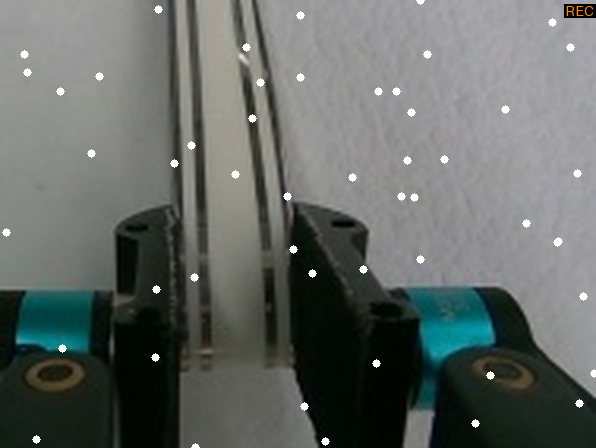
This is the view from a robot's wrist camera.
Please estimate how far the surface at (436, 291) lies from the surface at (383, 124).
5.0 centimeters.

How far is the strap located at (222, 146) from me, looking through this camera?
9.6 centimeters.

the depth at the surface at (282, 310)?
9.0 centimeters.

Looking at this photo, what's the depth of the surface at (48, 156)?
11.4 centimeters.

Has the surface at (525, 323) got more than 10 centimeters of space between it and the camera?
Nope.

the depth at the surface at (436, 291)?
8.2 centimeters.

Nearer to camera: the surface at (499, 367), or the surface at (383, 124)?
The surface at (499, 367).

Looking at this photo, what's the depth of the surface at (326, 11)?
12.7 centimeters.

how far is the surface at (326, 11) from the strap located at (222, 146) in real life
4.4 centimeters.

